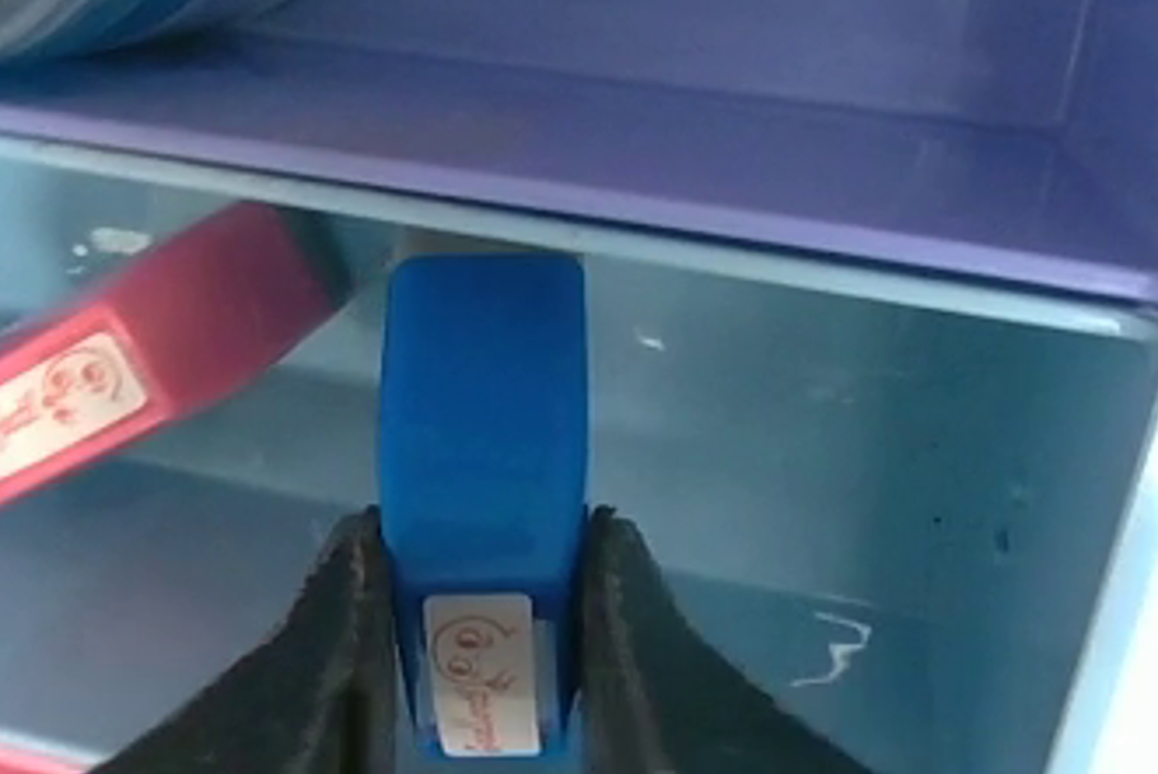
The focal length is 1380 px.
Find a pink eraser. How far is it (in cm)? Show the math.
Position in the image: (208, 309)
Edge pixels: (95, 284), (172, 417)
Size in pixels = sqrt((172 - 95)^2 + (417 - 284)^2) = 154 px
Actual size: about 1.8 cm
Depth = focal length * actual size / size in pixels = 1380 * 1.8 / 154 = 16.1 cm
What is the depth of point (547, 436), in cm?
13.1
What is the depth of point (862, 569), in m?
0.20
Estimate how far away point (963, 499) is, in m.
0.19
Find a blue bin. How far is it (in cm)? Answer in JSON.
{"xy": [879, 467], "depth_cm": 19.9}
